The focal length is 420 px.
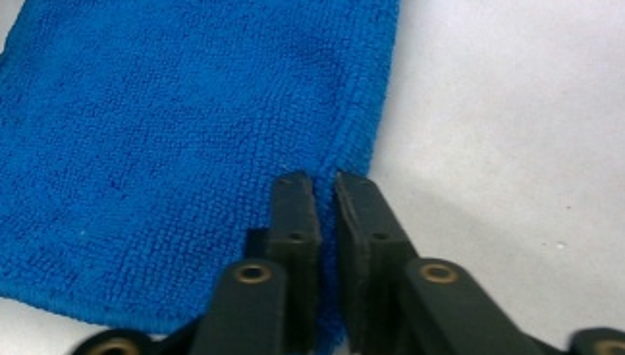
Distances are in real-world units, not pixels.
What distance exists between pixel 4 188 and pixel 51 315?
4.3 cm

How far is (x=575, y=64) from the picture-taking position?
12.4 cm

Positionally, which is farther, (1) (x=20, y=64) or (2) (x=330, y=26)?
(1) (x=20, y=64)

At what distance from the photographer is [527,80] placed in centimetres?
12.5

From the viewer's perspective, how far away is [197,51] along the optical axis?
14.0 centimetres

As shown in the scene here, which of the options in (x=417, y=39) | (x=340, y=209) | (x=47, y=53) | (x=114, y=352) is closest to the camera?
(x=114, y=352)

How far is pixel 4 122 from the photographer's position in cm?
14.4

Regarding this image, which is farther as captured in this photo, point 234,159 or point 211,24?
point 211,24

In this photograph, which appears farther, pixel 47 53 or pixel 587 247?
pixel 47 53

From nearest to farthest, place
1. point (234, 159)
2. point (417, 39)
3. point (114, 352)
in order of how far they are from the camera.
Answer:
1. point (114, 352)
2. point (234, 159)
3. point (417, 39)

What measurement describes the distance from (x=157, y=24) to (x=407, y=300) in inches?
5.42

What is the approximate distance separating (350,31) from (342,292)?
2.97 inches

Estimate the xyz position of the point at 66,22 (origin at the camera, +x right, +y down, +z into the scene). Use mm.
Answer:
(-101, -64, 165)

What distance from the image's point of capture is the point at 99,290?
0.10 metres

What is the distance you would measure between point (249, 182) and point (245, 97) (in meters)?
0.03

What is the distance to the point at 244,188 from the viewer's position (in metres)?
0.10

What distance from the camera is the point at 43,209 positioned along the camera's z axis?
0.12 m

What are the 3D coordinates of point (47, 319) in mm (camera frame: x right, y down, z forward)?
(-82, 44, 123)

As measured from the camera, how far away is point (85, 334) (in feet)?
0.34

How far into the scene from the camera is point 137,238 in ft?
0.33

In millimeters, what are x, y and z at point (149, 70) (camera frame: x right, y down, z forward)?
(-56, -37, 141)

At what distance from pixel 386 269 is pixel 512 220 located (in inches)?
2.09
